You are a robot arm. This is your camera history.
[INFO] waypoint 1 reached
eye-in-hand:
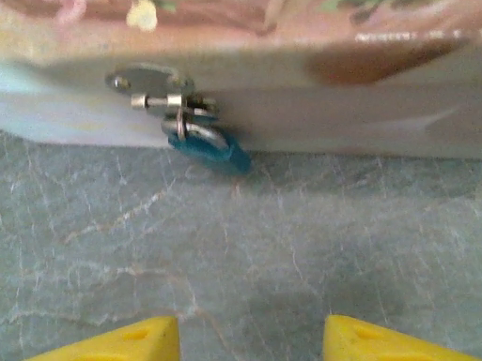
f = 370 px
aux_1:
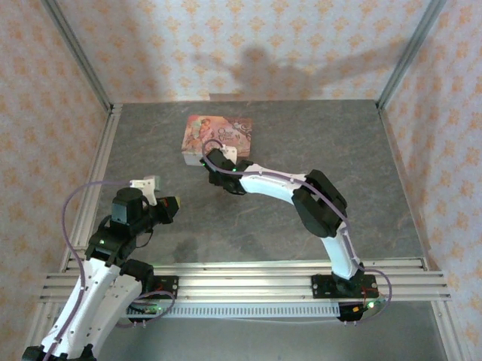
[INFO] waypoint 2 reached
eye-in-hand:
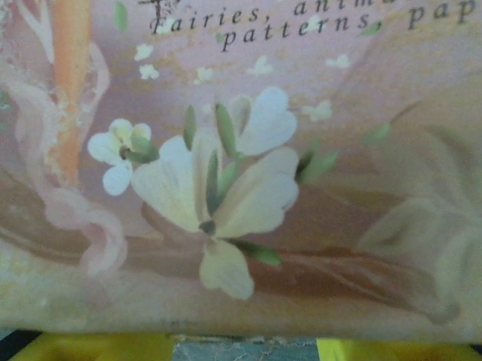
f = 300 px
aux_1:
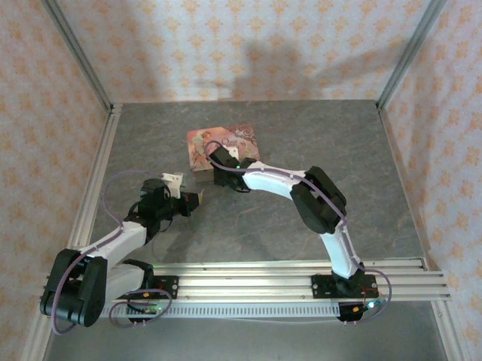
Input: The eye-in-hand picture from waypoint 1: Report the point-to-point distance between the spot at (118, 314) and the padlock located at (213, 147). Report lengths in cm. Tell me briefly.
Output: About 9.4cm apart.
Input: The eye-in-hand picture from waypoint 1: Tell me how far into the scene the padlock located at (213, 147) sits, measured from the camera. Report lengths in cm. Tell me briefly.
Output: Roughly 12.5cm from the viewpoint.
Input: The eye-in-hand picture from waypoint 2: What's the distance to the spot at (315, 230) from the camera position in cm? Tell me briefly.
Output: Around 6.1cm.
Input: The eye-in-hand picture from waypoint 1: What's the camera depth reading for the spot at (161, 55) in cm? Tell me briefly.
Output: I'd say 8.3cm.
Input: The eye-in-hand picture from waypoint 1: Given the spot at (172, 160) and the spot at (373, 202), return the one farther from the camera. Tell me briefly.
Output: The spot at (172, 160) is further.
